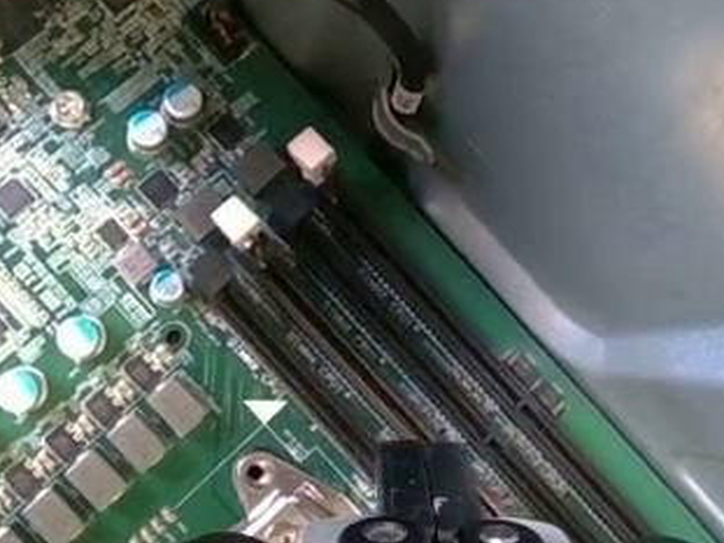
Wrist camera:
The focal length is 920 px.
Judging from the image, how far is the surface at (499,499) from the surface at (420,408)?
1 inch

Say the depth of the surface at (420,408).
8 inches

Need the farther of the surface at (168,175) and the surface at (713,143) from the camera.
the surface at (168,175)

